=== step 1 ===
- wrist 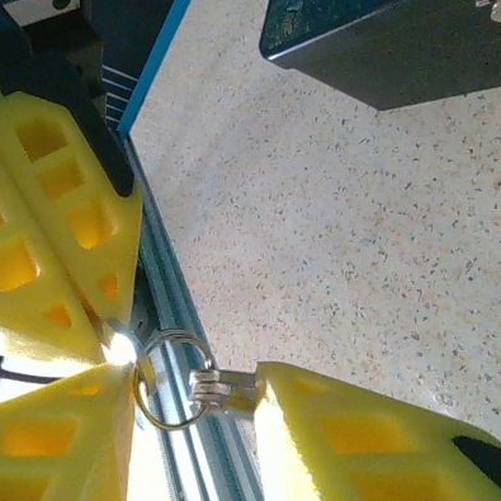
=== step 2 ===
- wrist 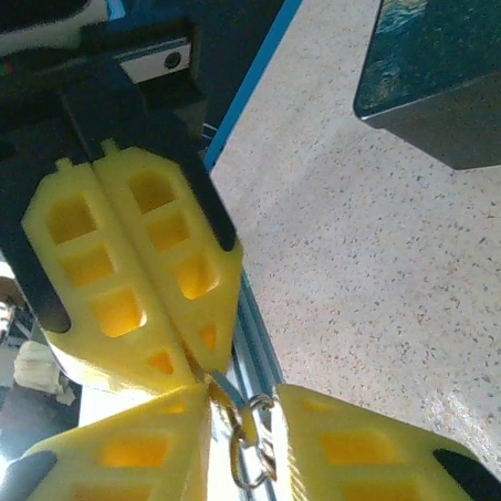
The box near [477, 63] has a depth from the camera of 18 centimeters.
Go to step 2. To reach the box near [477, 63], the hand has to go right.
